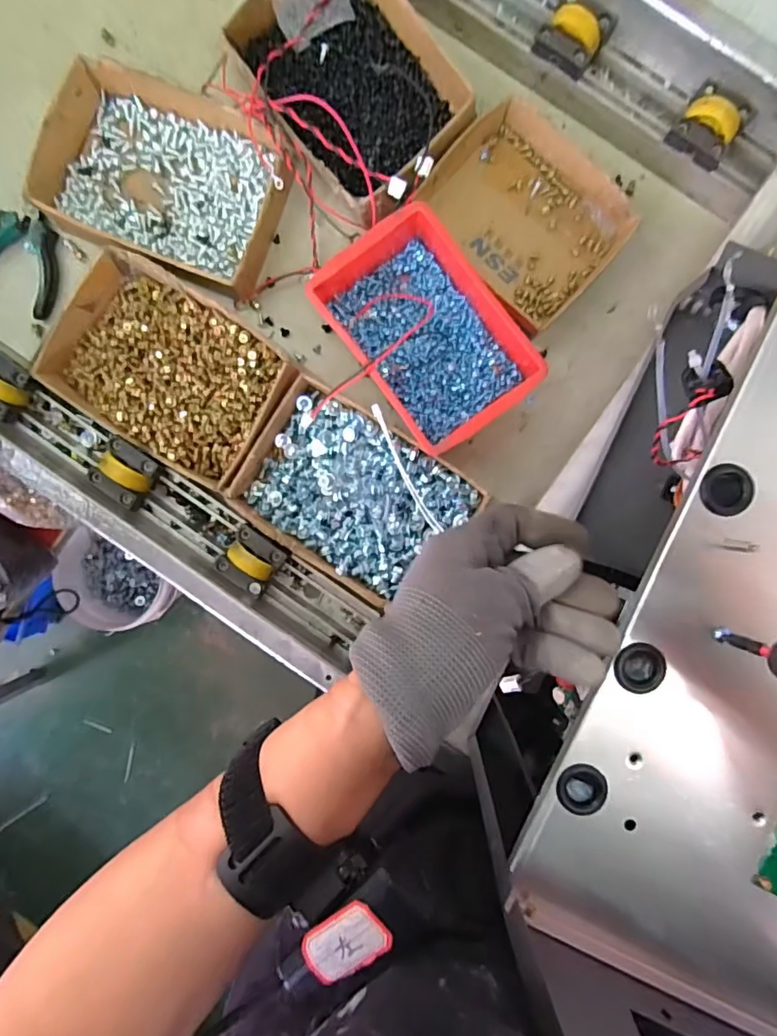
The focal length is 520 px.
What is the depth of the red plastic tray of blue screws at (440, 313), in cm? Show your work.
Opposite edges: (358, 237), (496, 418)
True span: about 21.4 cm
Apparent span = sqrt((496 - 358)^2 + (418 - 237)^2) = 228 px
Distance from the camera = focal length * true span / apparent span = 520 * 21.4 / 228 = 48.8 cm
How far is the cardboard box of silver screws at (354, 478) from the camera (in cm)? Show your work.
Opposite edges: (286, 393), (471, 516)
True span: about 21.6 cm
Apparent span = sqrt((471 - 286)^2 + (516 - 393)^2) = 222 px
Distance from the camera = focal length * true span / apparent span = 520 * 21.6 / 222 = 50.6 cm
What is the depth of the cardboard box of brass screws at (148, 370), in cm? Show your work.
Opposite edges: (68, 303), (263, 428)
True span: about 22.4 cm
Apparent span = sqrt((263 - 68)^2 + (428 - 303)^2) = 232 px
Distance from the camera = focal length * true span / apparent span = 520 * 22.4 / 232 = 50.2 cm
